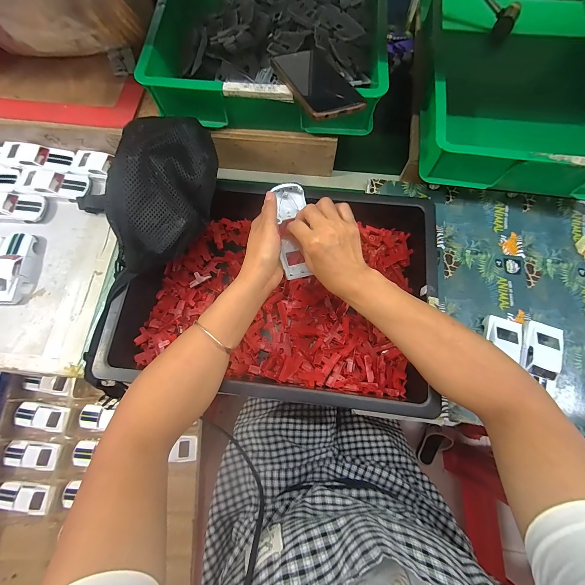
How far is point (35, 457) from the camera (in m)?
0.615
